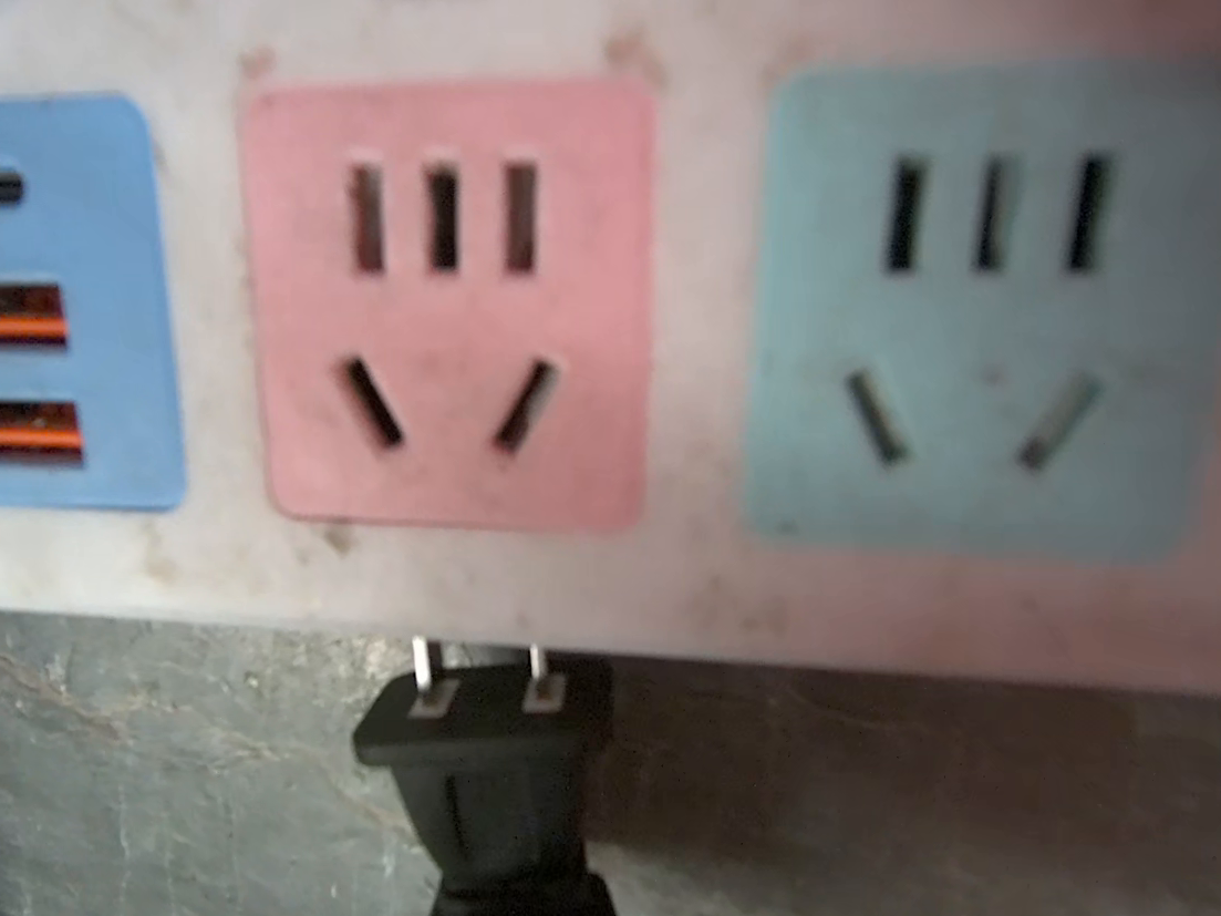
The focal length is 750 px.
Planning a pinch grasp on the empty pink socket: how wide is it? Use a full sentence. To fit around the empty pink socket, the fingers should spread 3.5 cm.
So how far away from us is the two-prong plug in this picture? Use a full sentence. From the look of it, the two-prong plug is 8.1 cm from the camera.
How far does the camera sit from the empty pink socket? Use a full sentence. The empty pink socket is at a depth of 6.4 cm.
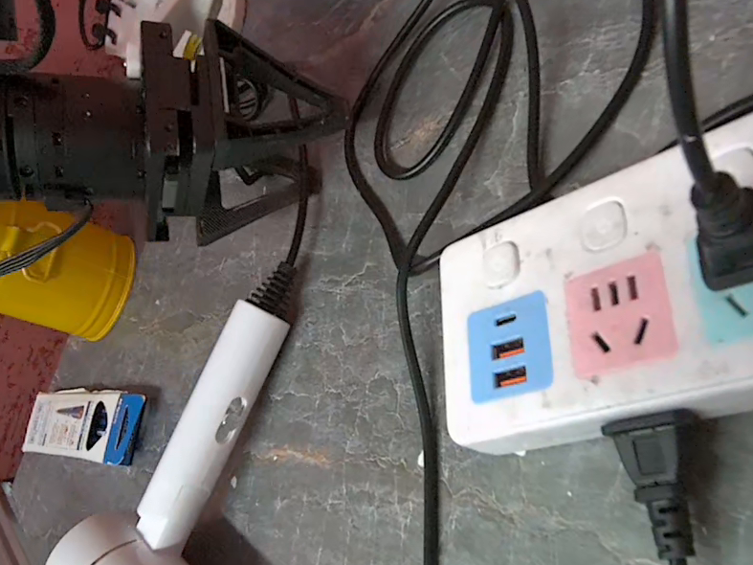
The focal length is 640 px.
Planning a pinch grasp on the free pink socket: how wide is it? Use a full sentence. To fit around the free pink socket, the fingers should spread 3.3 cm.
So how far away from us is the loose plug in this picture? Use a full sentence. From the look of it, the loose plug is 19.7 cm from the camera.
How far does the camera sit from the free pink socket? Use a full sentence. The free pink socket is at a depth of 20.7 cm.
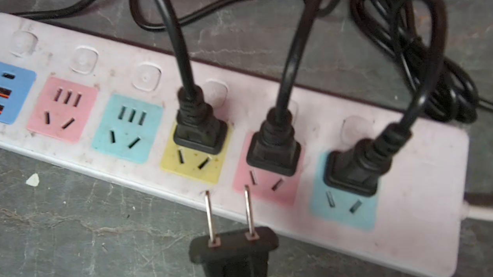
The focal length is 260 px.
Planning a pinch grasp on the teal socket at pixel (127, 127): how wide is it? Use a full sentence. To fit around the teal socket at pixel (127, 127), the fingers should spread 3.4 cm.
So how far away from us is the teal socket at pixel (127, 127) in this picture? Use a full sentence. From the look of it, the teal socket at pixel (127, 127) is 15.2 cm from the camera.
How far does the camera sit from the pink socket at pixel (62, 108)? Use a full sentence. The pink socket at pixel (62, 108) is at a depth of 15.5 cm.
